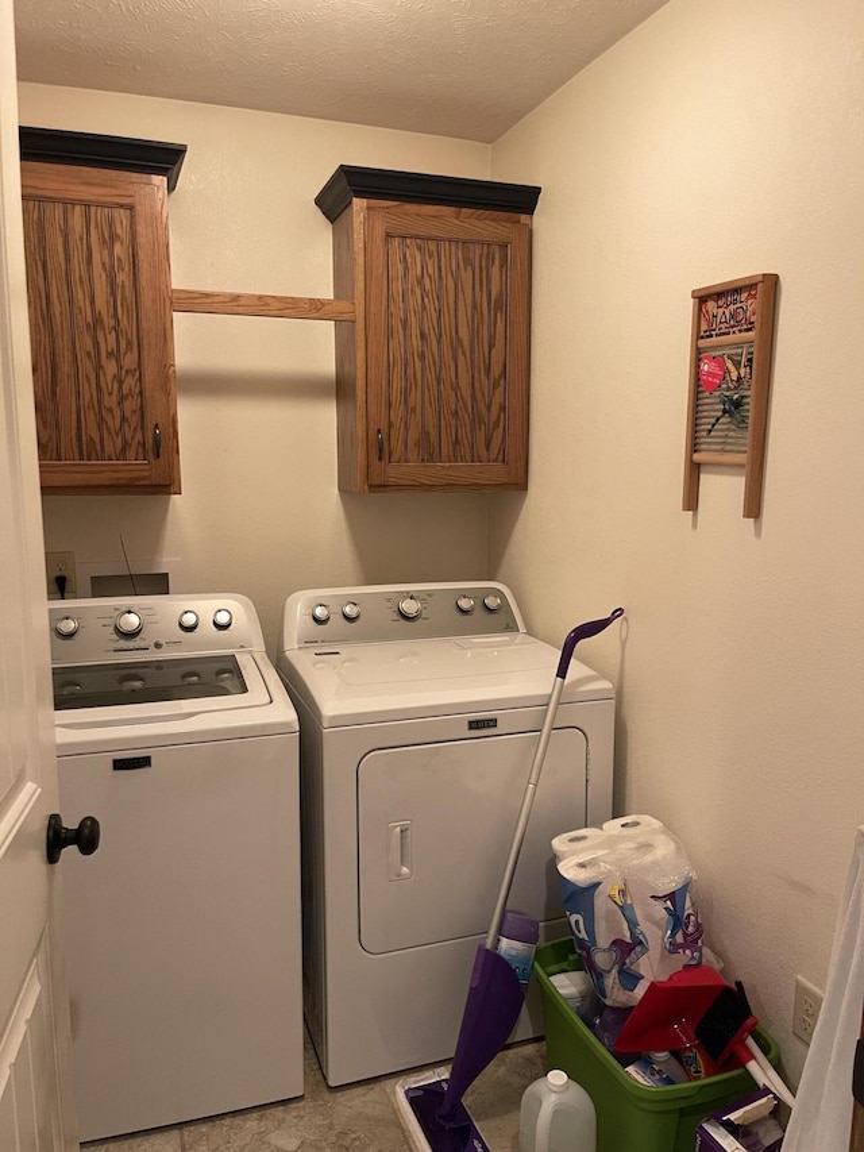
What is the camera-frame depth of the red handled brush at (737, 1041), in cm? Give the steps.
Edges: (733, 984), (791, 1109)
Actual span parallel to the image plane ≈ 26.4 cm
Span in pixels = sqrt((791 - 733)^2 + (1109 - 984)^2) = 138 px
Focal length ≈ 880 px
Depth = focal length * actual span / span in pixels = 880 * 26.4 / 138 = 168.3 cm
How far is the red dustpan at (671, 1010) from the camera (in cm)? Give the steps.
Edges: (615, 1051), (723, 977)
Actual span parallel to the image plane ≈ 24.6 cm
Span in pixels = sqrt((723 - 615)^2 + (1051 - 977)^2) = 131 px
Depth = focal length * actual span / span in pixels = 880 * 24.6 / 131 = 165.3 cm
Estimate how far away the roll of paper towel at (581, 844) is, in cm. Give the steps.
Edges: (552, 852), (603, 831)
Actual span parallel to the image plane ≈ 12.0 cm
Span in pixels = sqrt((603 - 552)^2 + (852 - 831)^2) = 55 px
Depth = focal length * actual span / span in pixels = 880 * 12.0 / 55 = 192.0 cm
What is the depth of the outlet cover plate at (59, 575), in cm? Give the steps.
Edges: (59, 551), (62, 598)
Actual span parallel to the image plane ≈ 13.5 cm
Span in pixels = sqrt((62 - 59)^2 + (598 - 551)^2) = 47 px
Depth = focal length * actual span / span in pixels = 880 * 13.5 / 47 = 252.8 cm
